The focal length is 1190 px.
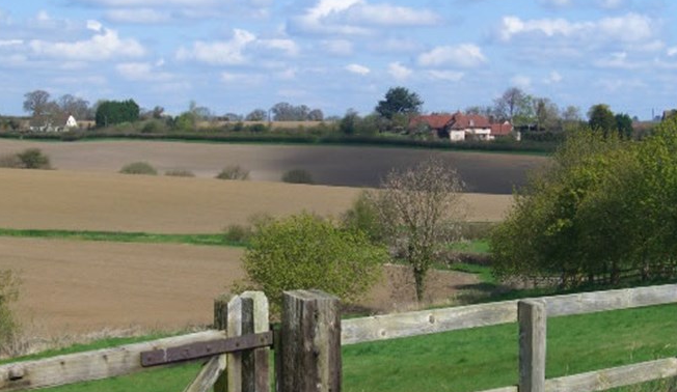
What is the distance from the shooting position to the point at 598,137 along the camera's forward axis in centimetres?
6742

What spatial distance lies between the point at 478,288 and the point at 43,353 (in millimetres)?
28311

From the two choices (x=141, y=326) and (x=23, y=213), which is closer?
(x=141, y=326)

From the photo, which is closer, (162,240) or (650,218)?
(650,218)

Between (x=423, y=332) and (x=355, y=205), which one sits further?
(x=355, y=205)

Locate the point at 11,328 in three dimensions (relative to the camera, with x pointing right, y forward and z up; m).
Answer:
(-9.50, 34.82, -3.86)

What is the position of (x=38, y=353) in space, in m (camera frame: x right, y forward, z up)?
(-8.47, 33.83, -4.45)

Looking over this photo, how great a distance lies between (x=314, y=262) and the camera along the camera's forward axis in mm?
44962

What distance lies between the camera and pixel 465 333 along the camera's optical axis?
3182 centimetres

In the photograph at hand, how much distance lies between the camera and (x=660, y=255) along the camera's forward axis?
173 ft

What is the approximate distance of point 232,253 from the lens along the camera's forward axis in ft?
216

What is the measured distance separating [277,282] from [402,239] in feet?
44.2

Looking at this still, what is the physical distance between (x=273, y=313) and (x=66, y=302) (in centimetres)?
963

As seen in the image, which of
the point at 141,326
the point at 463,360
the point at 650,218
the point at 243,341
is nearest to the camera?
the point at 243,341

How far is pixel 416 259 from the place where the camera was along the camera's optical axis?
55565 mm

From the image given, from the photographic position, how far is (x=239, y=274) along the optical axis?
56.7 metres

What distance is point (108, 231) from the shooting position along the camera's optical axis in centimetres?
7356

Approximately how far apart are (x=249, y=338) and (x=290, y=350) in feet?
1.03

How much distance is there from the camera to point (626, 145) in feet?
207

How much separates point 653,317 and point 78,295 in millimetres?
25691

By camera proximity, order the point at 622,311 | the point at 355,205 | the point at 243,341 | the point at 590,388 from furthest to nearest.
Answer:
the point at 355,205, the point at 622,311, the point at 590,388, the point at 243,341

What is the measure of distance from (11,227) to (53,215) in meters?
6.94

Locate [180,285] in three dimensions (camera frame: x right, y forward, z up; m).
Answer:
(-7.03, 52.92, -3.99)
